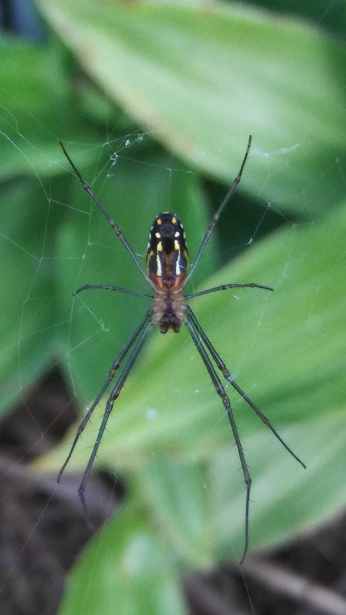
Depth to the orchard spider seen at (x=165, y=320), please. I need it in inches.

around 4.3 inches

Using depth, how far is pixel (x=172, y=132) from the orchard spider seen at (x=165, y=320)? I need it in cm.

around 2.6 centimetres

